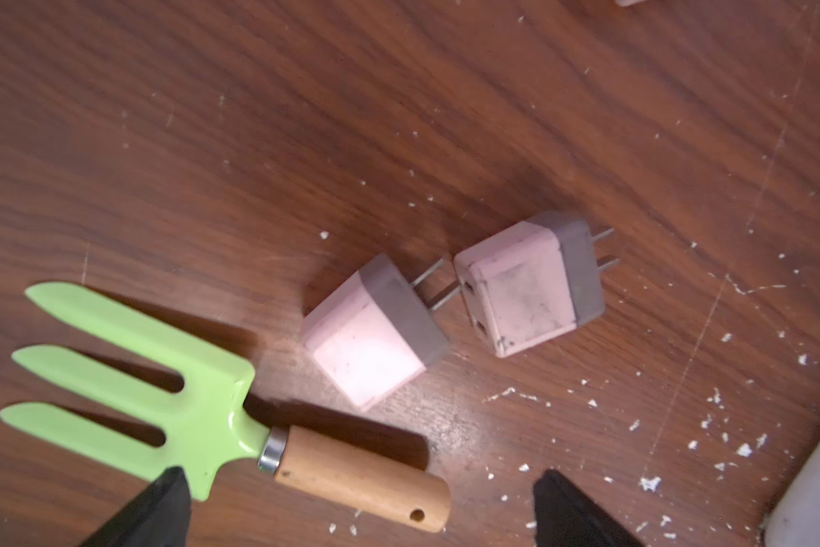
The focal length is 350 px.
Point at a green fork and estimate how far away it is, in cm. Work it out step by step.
Position in the image: (211, 434)
Edge pixels: (24, 347), (447, 516)
Span in pixels = sqrt((447 - 24)**2 + (516 - 347)**2) = 456 px
Real span ~ 18.8 cm
Distance = focal length * real span / span in pixels = 350 * 18.8 / 456 = 14.4 cm
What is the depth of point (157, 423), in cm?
14.7
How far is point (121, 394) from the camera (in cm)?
14.4
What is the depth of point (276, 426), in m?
0.165
